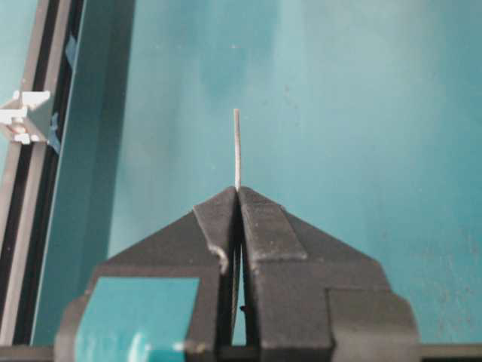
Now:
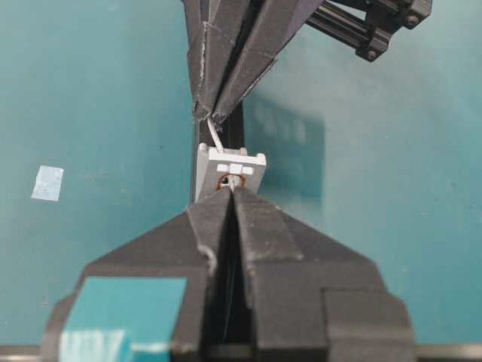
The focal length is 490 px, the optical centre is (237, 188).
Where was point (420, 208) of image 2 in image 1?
[244, 113]
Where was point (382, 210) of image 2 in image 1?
[208, 118]
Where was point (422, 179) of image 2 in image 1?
[255, 85]
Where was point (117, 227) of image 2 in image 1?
out of view
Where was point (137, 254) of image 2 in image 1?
on the gripper
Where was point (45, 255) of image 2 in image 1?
out of view
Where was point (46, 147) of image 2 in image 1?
out of view
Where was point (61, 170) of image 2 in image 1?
out of view
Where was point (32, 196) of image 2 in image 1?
out of view
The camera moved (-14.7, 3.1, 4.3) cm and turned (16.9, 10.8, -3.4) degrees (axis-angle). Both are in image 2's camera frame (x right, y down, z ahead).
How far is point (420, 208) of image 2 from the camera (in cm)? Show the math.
Same point in image 1: (244, 113)
Lens distortion: small
With the camera's turn undone = (244, 113) rotated by (-16.9, -10.8, 3.4) degrees = (150, 257)
Shift in x = 150 − 420 = -270 px
Pixels from centre = 150 − 237 = -87 px
Depth = (focal length × move right − pixels from centre × move ahead) ÷ shift = (490 × (-14.7) − (-87) × 4.3) ÷ (-270) = (-7203 − (-374.1)) ÷ (-270) = -6828.9 ÷ (-270) = 25.3 cm
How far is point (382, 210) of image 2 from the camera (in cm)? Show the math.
Same point in image 1: (208, 118)
Lens distortion: small
With the camera's turn undone = (208, 118) rotated by (-16.9, -10.8, 3.4) degrees = (112, 260)
Shift in x = 112 − 382 = -270 px
Pixels from centre = 112 − 237 = -125 px
Depth = (focal length × move right − pixels from centre × move ahead) ÷ shift = (490 × (-14.7) − (-125) × 4.3) ÷ (-270) = (-7203 − (-537.5)) ÷ (-270) = -6665.5 ÷ (-270) = 24.7 cm
